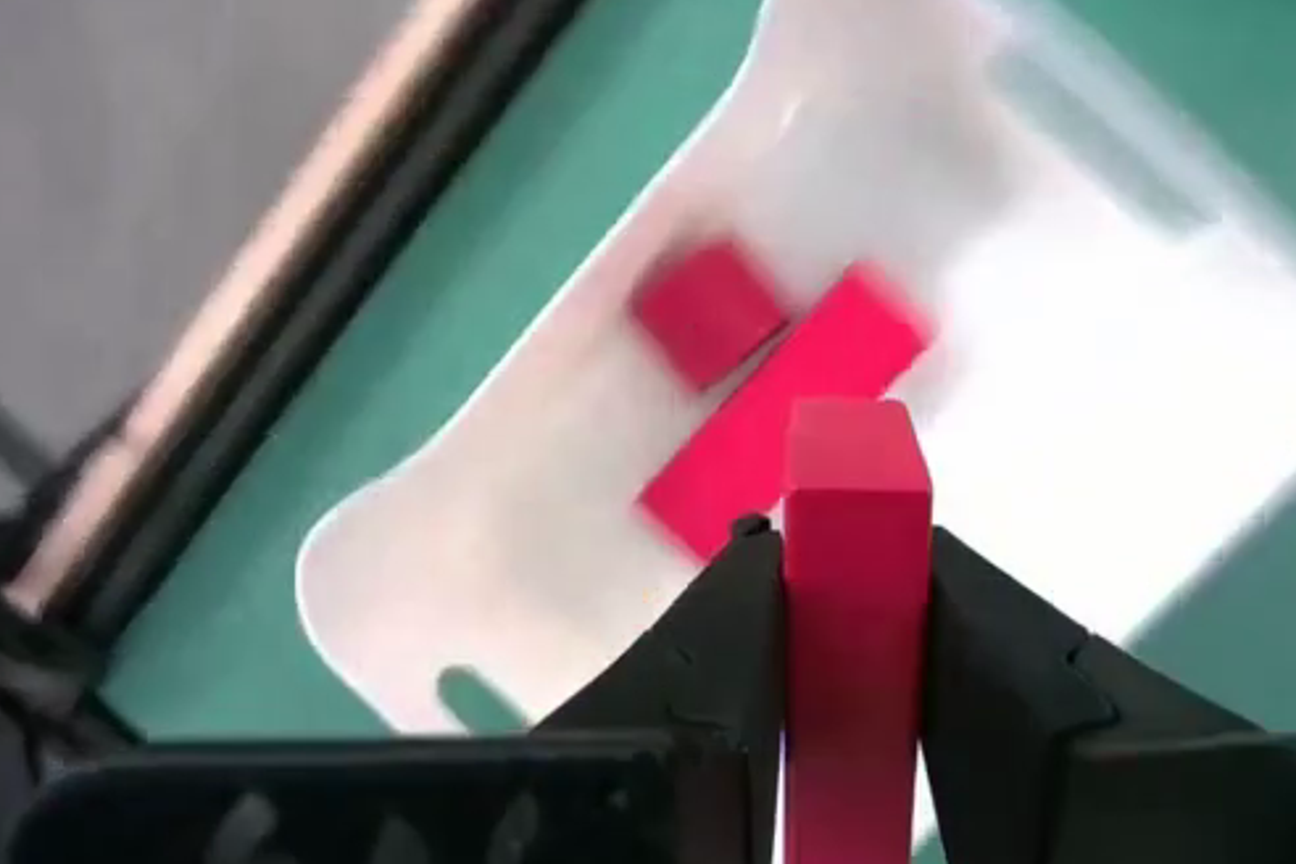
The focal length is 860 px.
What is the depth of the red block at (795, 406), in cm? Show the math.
True span ≈ 8.4 cm
Endpoints: (676, 534), (897, 297)
Span in the image = √((897 − 676)² + (534 − 297)²) = 324 px
Distance from the camera = focal length × true span ÷ span in the image = 860 × 8.4 ÷ 324 = 22.3 cm
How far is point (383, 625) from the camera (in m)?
0.203
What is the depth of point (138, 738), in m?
0.272
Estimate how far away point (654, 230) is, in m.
0.216
